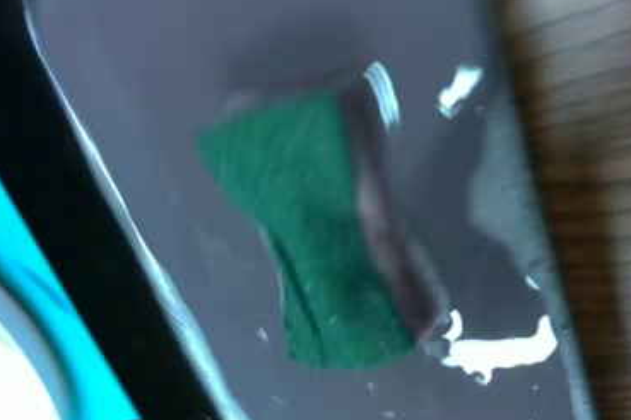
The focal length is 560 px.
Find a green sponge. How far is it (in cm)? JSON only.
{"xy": [276, 151], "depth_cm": 17.7}
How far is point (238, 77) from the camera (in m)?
0.192
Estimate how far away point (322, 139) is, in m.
0.173
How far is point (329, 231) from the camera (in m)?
0.183
